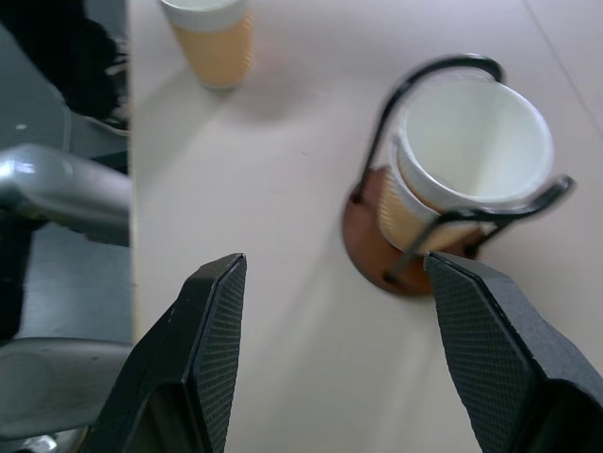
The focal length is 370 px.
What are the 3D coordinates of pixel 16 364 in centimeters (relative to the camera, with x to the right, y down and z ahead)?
(-28.4, 14.0, 37.2)

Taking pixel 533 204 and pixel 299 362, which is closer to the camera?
pixel 533 204

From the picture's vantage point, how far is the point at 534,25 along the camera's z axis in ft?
1.18

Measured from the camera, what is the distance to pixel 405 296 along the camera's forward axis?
267 millimetres

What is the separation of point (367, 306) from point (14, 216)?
44.2 centimetres

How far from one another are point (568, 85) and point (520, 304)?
36.7cm

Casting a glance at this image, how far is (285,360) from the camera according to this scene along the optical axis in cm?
25.0

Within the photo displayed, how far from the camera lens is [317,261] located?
0.909 ft

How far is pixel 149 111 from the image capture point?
1.060 feet

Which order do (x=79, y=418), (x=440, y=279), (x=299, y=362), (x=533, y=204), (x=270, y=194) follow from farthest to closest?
(x=79, y=418) → (x=270, y=194) → (x=299, y=362) → (x=533, y=204) → (x=440, y=279)

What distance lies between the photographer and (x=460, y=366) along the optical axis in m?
0.08

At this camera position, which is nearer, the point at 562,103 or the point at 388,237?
the point at 388,237

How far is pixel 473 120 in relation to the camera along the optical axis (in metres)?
0.20

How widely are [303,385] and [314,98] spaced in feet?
0.77

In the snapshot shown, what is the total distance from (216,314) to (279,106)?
28.3 centimetres

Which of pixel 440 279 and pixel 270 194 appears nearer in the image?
pixel 440 279

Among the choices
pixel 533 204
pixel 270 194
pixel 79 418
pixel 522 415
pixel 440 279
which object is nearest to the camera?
pixel 522 415

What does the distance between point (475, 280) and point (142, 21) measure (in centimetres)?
40.2

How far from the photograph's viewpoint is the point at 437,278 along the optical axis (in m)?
0.10

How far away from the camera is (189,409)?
0.198ft

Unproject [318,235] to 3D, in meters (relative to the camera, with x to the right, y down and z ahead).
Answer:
(0.017, 0.007, 0.285)

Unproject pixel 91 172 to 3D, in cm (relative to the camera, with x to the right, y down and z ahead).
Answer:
(-24.5, -6.5, 44.0)

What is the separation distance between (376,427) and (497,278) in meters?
0.19
